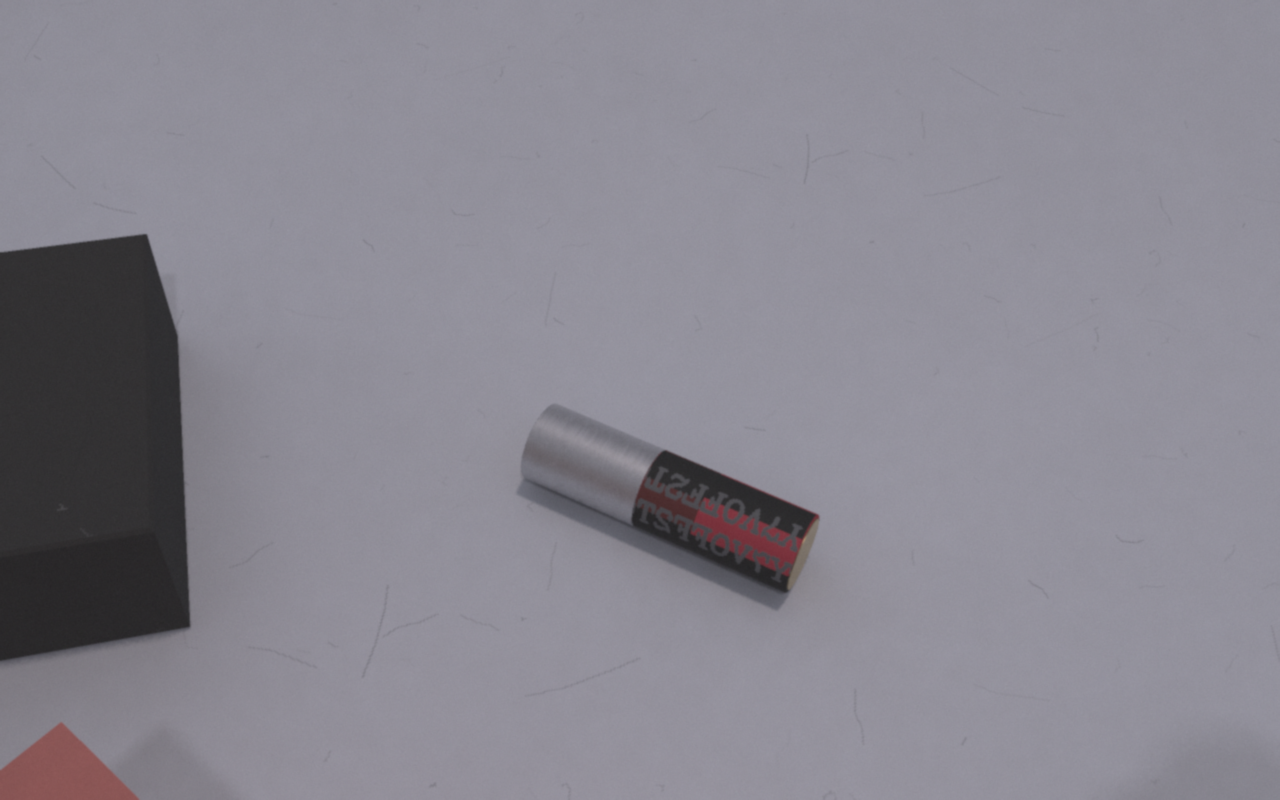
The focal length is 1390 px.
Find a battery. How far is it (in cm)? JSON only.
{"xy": [670, 496], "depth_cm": 29.8}
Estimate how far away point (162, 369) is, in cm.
30.9
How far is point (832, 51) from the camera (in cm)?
43.6
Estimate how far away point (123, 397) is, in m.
0.285
